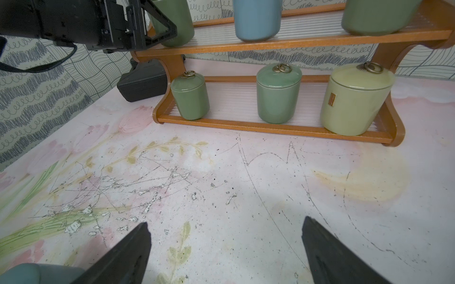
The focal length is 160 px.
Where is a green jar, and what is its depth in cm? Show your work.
Location: (278, 78)
Edge pixels: (257, 93), (298, 93)
Apparent size = 298 - 257 = 41 px
Real size: about 7.3 cm
Distance = focal length * real size / apparent size = 160 * 7.3 / 41 = 28.5 cm
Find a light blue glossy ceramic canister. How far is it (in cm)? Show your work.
Location: (256, 14)
Edge pixels: (234, 20), (280, 20)
Apparent size = 280 - 234 = 46 px
Real size: about 7.0 cm
Distance = focal length * real size / apparent size = 160 * 7.0 / 46 = 24.3 cm
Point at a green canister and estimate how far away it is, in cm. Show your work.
Location: (188, 88)
Edge pixels: (175, 100), (206, 90)
Apparent size = sqrt((206 - 175)^2 + (100 - 90)^2) = 33 px
Real size: about 7.1 cm
Distance = focal length * real size / apparent size = 160 * 7.1 / 33 = 34.4 cm
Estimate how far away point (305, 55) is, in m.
0.477
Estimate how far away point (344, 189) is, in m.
0.248
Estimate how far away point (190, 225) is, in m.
0.256
